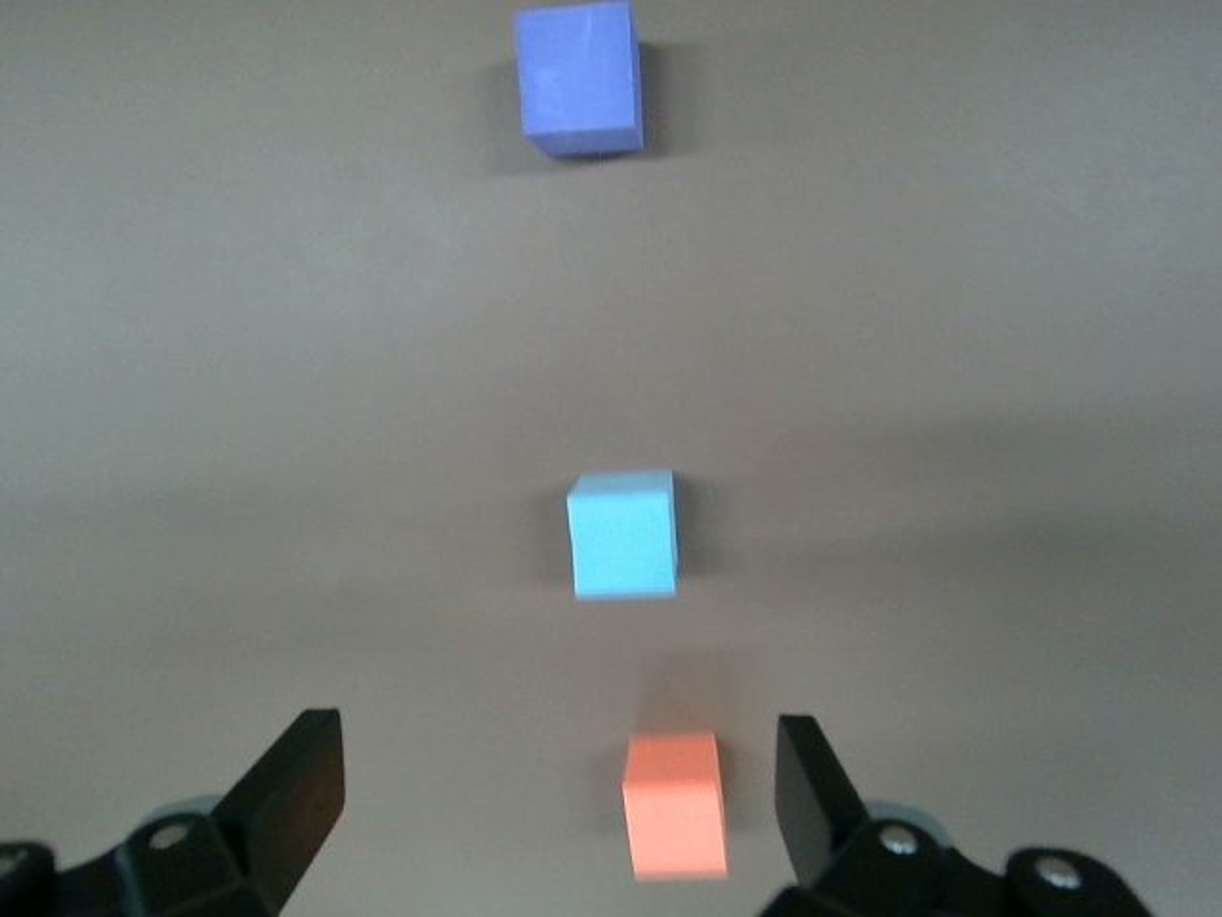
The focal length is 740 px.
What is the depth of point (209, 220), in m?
0.48
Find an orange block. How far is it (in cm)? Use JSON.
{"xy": [673, 805], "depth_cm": 46.9}
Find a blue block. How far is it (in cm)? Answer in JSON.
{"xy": [625, 533], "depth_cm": 42.3}
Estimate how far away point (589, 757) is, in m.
0.53
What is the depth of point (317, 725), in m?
0.14
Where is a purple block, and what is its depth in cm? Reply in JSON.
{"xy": [577, 79], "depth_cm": 37.9}
